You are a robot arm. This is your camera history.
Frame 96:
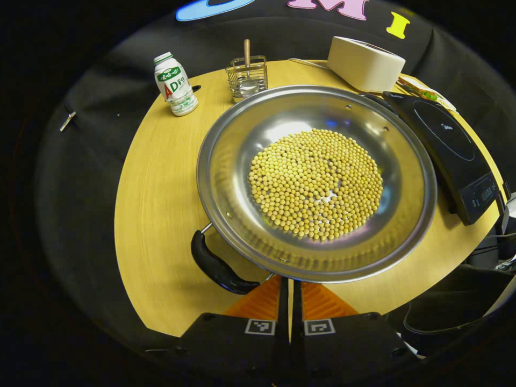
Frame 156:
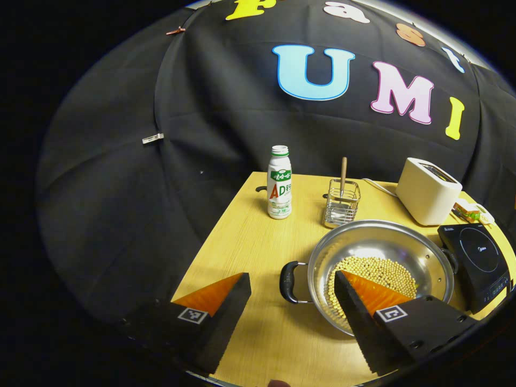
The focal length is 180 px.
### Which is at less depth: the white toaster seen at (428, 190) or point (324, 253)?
Point (324, 253) sits closer.

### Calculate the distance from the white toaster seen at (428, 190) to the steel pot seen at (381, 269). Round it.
The distance is about 12 inches.

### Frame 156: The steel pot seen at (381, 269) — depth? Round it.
9 inches, roughly.

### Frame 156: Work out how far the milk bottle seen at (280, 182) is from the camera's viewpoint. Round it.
The milk bottle seen at (280, 182) sits about 15 inches away.

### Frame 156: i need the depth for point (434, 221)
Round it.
About 12 inches from the camera.

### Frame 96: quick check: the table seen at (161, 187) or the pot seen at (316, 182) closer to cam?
That would be the pot.

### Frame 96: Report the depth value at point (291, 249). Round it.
Roughly 6 inches from the viewpoint.

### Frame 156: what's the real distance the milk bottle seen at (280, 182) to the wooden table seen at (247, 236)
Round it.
Best guess: 6 inches.

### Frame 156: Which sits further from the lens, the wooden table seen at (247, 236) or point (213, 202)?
Point (213, 202) is the more distant one.

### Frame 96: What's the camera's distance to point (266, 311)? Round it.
Roughly 3 inches from the viewpoint.

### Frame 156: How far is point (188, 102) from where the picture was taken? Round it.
Roughly 23 inches from the viewpoint.

